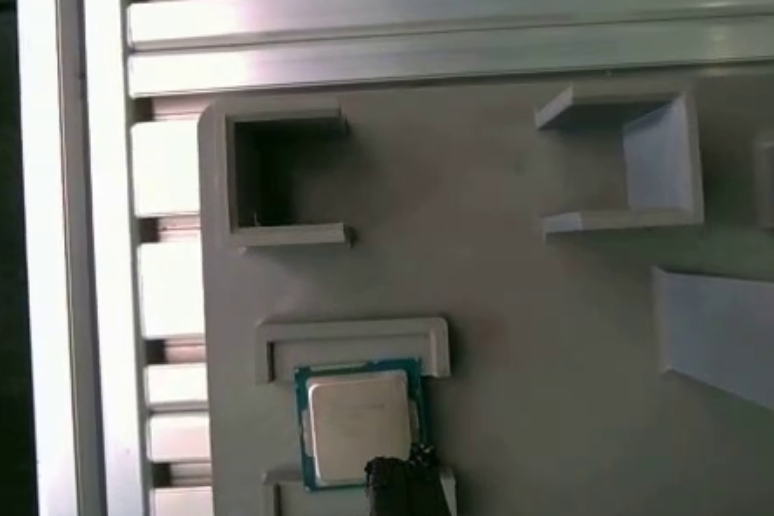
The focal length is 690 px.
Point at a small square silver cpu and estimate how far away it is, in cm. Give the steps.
Pixel: (358, 415)
Edges: (302, 431), (417, 425)
Size in the image = √((417 - 302)² + (431 - 425)²) = 115 px
Real size ≈ 3.4 cm
Depth = focal length · real size / size in the image = 690 · 3.4 / 115 = 20.4 cm
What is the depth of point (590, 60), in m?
0.226
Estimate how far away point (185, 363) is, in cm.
22.7
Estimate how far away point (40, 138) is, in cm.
22.9
